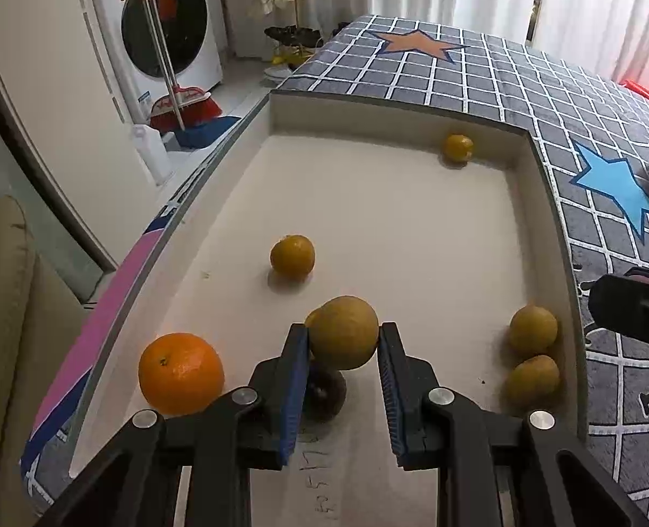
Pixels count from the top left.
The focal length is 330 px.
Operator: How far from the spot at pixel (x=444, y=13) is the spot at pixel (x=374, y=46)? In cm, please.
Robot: 117.5 cm
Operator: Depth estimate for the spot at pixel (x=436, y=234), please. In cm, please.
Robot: 19.0 cm
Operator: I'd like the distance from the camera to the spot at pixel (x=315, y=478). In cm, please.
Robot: 12.0 cm
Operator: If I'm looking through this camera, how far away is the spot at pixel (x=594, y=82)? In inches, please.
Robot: 14.1 in
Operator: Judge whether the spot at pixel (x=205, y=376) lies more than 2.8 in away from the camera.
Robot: Yes
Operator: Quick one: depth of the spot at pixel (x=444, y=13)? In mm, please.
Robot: 1102 mm
